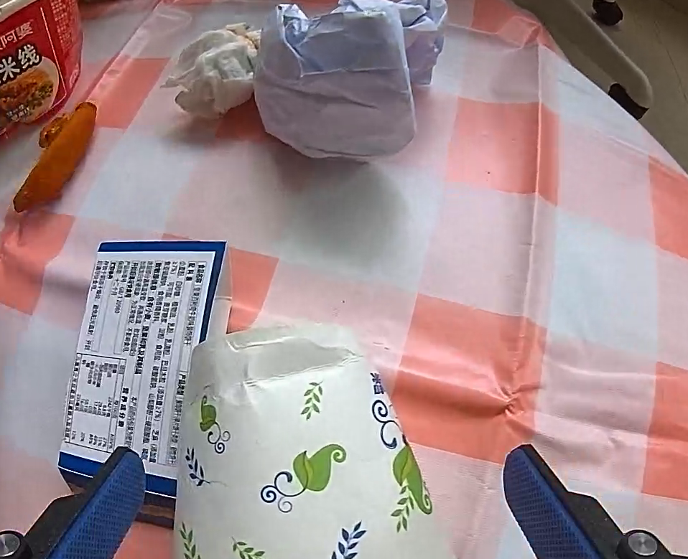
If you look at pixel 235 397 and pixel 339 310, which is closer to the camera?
pixel 235 397

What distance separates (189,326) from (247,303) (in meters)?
0.030

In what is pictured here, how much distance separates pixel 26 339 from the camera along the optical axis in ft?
0.548

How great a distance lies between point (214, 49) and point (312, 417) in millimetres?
170

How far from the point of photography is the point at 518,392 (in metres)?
0.150

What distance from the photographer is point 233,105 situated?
20.0 centimetres

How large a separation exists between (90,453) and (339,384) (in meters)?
0.097

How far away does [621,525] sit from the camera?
128mm

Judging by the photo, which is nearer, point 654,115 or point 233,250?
point 233,250

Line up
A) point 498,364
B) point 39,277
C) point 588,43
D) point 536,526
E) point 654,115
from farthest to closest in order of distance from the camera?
1. point 654,115
2. point 588,43
3. point 39,277
4. point 498,364
5. point 536,526

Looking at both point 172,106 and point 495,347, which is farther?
point 172,106

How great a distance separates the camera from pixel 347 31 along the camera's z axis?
131 mm

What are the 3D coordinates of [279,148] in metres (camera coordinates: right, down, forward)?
(-0.030, -0.062, 0.200)

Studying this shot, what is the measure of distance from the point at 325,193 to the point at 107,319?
0.103 meters

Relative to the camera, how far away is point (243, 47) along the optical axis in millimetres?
185

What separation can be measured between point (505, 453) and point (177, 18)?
31.2 cm

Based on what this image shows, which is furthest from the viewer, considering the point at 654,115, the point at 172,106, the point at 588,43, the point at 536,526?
the point at 654,115

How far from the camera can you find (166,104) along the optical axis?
0.217 m

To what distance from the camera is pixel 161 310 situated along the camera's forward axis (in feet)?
0.483

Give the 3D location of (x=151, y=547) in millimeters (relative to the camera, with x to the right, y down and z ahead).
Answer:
(-72, 99, 132)

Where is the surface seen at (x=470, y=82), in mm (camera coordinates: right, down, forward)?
(67, -106, 212)

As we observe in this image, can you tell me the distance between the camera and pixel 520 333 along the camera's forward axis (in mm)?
159

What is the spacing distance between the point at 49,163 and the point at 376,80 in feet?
0.539
